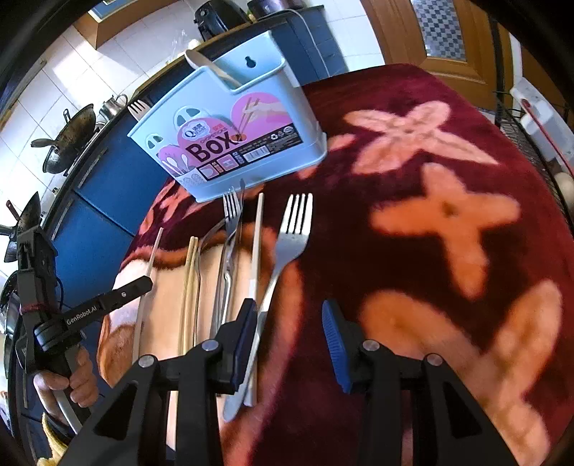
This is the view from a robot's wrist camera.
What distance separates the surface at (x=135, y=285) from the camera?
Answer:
Estimated at 191 mm.
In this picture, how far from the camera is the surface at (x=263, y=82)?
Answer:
Approximately 141 mm.
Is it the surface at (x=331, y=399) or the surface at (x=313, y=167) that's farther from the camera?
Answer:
Probably the surface at (x=313, y=167).
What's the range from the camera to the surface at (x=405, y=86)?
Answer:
223 mm from the camera.
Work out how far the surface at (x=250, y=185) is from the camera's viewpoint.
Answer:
The camera is 239 mm from the surface at (x=250, y=185).
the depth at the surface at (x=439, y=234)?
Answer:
111 mm.
